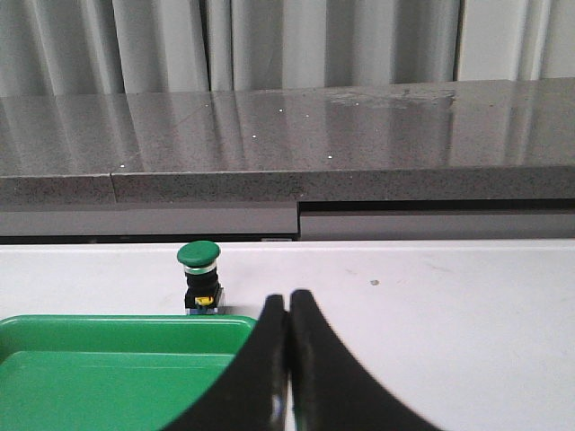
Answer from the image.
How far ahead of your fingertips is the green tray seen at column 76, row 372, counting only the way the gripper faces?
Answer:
7.9 inches from the fingertips.
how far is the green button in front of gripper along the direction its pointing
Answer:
Around 10.1 inches forward.
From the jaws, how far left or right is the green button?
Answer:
Maybe 3.2 inches to the left.
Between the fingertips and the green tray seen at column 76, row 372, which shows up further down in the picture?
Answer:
The green tray seen at column 76, row 372 is further down in the picture.
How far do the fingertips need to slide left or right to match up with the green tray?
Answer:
It comes to 7.0 inches to the left.
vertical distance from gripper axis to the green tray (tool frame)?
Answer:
Should be 7.5 inches down.
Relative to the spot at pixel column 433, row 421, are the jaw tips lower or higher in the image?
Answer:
In the image, the jaw tips appear higher than the spot at pixel column 433, row 421.
